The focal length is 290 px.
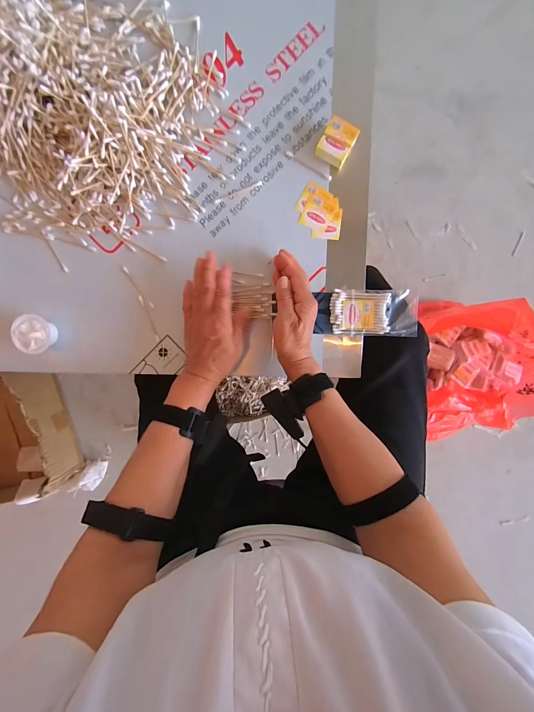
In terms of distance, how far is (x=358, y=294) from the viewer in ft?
1.332

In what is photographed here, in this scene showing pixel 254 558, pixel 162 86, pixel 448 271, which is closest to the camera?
pixel 254 558

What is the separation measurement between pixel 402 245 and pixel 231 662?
938mm

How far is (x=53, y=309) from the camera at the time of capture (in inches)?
16.99

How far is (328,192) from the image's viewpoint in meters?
0.401

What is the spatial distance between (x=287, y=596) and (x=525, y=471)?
1.096m

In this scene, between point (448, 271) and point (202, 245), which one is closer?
point (202, 245)

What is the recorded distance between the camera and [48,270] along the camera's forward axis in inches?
16.42

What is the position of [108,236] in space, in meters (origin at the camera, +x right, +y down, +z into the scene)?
(-0.227, -0.171, 0.412)

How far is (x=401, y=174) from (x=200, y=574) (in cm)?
102.0

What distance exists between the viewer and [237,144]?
398 millimetres

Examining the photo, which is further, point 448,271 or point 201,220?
point 448,271

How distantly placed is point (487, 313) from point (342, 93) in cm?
44.0

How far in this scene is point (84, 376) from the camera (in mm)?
879

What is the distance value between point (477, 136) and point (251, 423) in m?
1.039

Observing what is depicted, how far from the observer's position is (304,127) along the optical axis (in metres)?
0.394

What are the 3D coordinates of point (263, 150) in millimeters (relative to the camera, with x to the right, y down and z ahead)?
(-4, -286, 399)

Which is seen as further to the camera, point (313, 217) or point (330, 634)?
point (313, 217)

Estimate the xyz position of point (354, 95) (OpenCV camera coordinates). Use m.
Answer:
(0.119, -0.352, 0.388)

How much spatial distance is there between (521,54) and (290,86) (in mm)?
883

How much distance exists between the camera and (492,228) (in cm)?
84.5

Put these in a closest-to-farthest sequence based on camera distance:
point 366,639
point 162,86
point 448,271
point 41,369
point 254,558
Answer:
point 366,639 → point 254,558 → point 162,86 → point 41,369 → point 448,271

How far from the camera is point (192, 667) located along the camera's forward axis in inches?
6.32
